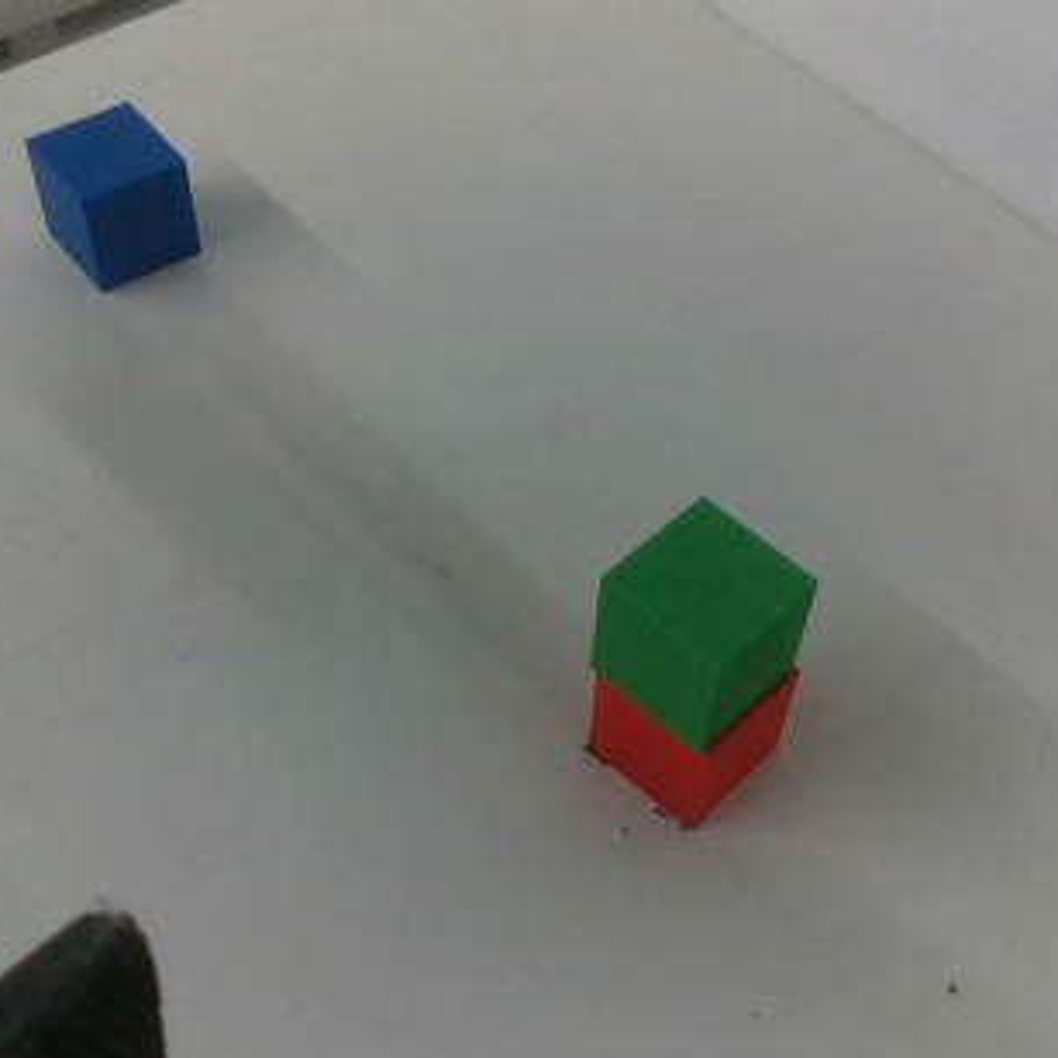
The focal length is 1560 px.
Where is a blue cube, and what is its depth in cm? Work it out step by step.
Pixel: (108, 160)
Edge pixels: (46, 222), (185, 170)
Apparent size = sqrt((185 - 46)**2 + (222 - 170)**2) = 148 px
Real size ~ 6.7 cm
Distance from the camera = focal length * real size / apparent size = 1560 * 6.7 / 148 = 70.6 cm
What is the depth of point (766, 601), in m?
0.474
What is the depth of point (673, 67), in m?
0.790
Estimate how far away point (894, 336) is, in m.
0.690
